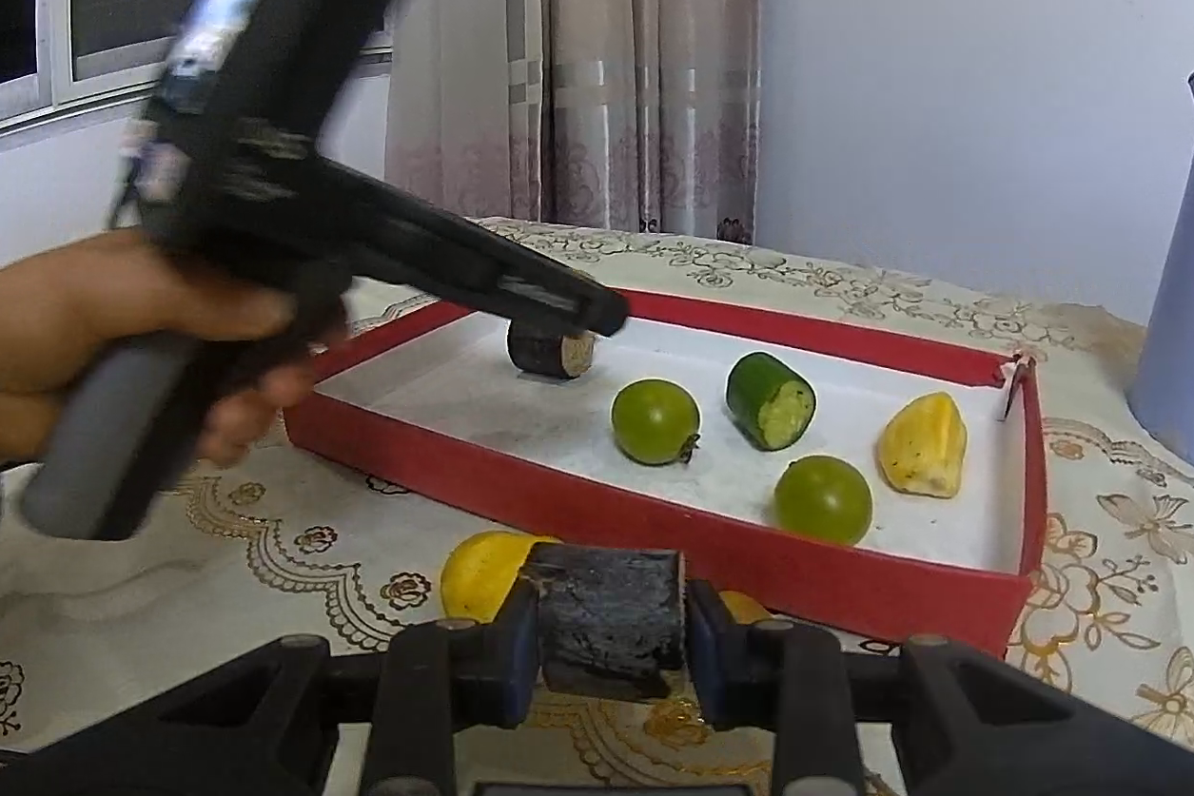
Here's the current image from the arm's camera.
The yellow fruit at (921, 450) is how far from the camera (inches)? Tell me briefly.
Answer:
Seen from the camera, the yellow fruit at (921, 450) lies at a depth of 10.4 in.
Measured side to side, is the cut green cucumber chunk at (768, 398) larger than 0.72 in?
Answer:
yep
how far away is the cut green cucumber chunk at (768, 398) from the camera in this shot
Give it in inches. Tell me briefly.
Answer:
Measured from the camera, the cut green cucumber chunk at (768, 398) is 11.5 in away.
